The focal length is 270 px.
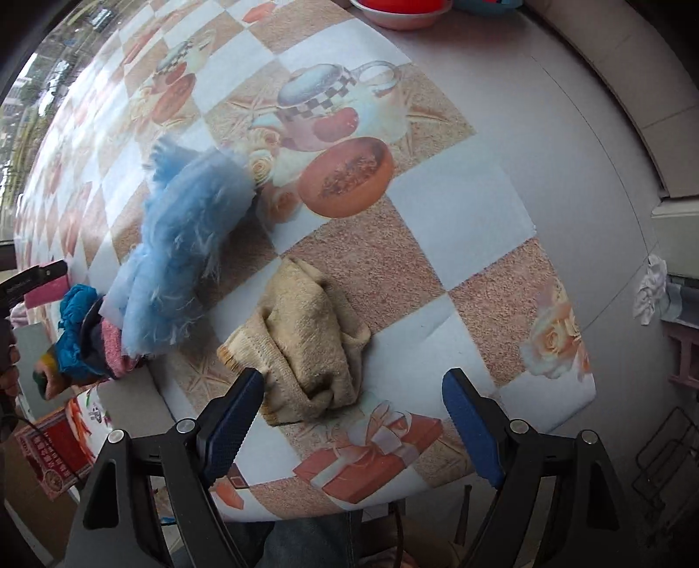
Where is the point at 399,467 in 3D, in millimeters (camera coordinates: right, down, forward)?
(30, 104, 142)

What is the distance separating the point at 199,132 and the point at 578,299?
0.875 feet

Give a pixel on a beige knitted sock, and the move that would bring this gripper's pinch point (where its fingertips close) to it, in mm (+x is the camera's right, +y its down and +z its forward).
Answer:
(305, 344), offset (-22, -16, -12)

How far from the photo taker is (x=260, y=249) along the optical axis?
143 millimetres

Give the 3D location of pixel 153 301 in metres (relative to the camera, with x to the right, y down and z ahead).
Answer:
(-0.104, 0.001, 0.112)

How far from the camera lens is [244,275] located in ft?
0.482

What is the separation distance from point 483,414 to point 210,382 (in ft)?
0.552

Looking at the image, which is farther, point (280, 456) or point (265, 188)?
point (280, 456)

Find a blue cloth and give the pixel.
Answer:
(76, 323)

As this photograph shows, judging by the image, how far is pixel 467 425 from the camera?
8.1 cm

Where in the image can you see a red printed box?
[52,450]

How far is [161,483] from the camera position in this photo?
0.437 ft

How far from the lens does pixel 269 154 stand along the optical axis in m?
0.133

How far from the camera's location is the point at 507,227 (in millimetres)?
121

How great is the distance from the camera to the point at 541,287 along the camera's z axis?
121 mm

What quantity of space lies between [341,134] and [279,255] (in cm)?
7.5

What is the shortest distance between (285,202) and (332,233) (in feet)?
0.105

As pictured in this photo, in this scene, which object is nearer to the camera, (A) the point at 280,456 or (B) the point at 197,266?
(B) the point at 197,266

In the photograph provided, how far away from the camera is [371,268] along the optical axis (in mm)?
135
